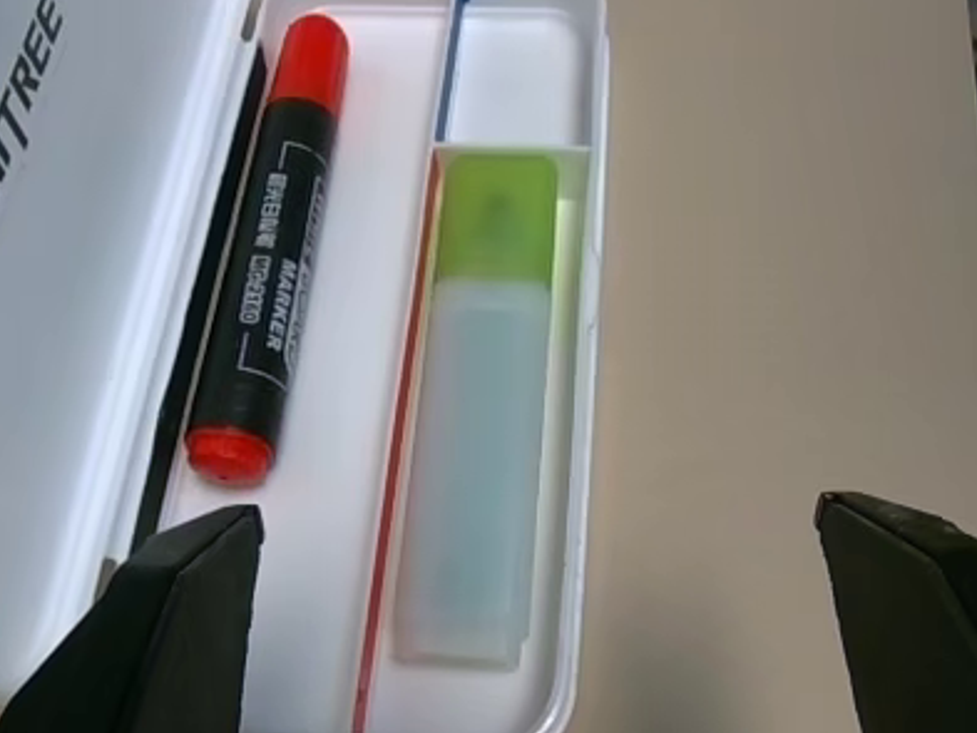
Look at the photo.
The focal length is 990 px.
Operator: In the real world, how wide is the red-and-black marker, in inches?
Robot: roughly 0.7 inches
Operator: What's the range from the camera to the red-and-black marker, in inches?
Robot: roughly 7.8 inches
